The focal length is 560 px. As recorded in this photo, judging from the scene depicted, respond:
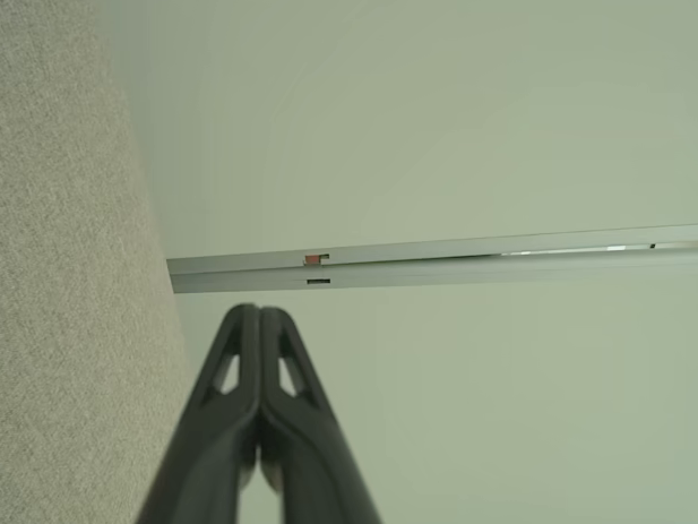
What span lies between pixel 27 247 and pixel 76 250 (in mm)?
42

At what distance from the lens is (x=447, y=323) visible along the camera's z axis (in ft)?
2.79

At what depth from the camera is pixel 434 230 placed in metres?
0.75

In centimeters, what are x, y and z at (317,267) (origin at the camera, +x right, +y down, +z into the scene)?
(-4.4, 0.9, 79.2)

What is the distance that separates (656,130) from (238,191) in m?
0.48

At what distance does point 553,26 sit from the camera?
633 mm

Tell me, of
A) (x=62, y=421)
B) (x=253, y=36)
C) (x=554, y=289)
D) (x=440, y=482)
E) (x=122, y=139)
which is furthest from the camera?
(x=440, y=482)

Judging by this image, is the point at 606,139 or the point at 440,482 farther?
the point at 440,482

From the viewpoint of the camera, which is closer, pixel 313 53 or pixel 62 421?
pixel 62 421

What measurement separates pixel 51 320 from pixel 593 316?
77.9 cm

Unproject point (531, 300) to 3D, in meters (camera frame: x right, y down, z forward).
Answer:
(0.248, 0.056, 0.831)

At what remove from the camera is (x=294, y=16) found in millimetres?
597

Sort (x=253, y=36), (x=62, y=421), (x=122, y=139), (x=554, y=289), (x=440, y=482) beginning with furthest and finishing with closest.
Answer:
(x=440, y=482), (x=554, y=289), (x=253, y=36), (x=122, y=139), (x=62, y=421)

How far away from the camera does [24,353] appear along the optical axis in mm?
198

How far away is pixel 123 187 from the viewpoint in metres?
0.33

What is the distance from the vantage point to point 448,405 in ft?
3.04

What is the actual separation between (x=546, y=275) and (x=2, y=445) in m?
0.74

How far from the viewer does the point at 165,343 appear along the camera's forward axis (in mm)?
383

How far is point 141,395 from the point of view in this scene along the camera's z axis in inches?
12.69

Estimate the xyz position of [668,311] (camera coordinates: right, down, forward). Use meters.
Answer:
(0.431, 0.071, 0.845)

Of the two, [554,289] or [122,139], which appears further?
[554,289]

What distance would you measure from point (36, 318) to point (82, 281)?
1.83 inches

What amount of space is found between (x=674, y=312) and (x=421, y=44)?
0.52 metres
